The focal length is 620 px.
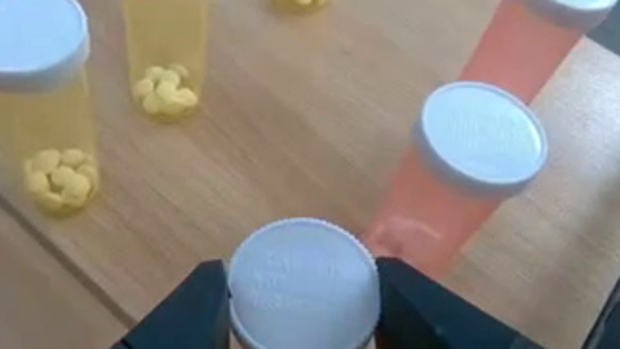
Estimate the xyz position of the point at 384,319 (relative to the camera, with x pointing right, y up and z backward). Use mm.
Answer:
(11, -22, -94)

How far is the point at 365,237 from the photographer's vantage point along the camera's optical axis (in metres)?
0.18

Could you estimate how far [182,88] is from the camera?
0.613 ft

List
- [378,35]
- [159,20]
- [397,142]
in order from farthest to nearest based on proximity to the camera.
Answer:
[378,35], [397,142], [159,20]

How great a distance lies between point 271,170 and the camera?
0.626ft

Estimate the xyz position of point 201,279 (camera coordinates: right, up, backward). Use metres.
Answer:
(-0.017, -0.016, -0.095)

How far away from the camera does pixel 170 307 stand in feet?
0.27

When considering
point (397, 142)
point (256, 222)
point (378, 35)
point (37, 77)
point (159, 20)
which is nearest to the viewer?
point (37, 77)

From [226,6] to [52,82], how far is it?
4.61 inches

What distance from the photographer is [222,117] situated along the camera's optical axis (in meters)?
0.20

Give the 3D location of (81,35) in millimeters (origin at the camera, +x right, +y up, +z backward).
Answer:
(-47, 29, -123)

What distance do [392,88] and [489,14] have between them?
0.06 meters

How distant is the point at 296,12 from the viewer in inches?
9.07

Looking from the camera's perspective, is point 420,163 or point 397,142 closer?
point 420,163

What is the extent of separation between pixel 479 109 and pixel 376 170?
0.07 metres

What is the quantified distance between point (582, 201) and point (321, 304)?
13.8 centimetres

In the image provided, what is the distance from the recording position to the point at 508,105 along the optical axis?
5.42 inches

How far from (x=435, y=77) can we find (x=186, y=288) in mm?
157

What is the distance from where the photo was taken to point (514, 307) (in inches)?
7.04

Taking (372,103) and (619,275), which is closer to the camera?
(619,275)

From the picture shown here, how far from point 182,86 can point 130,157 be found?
27mm

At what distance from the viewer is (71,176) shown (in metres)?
0.16

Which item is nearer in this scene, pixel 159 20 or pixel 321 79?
pixel 159 20
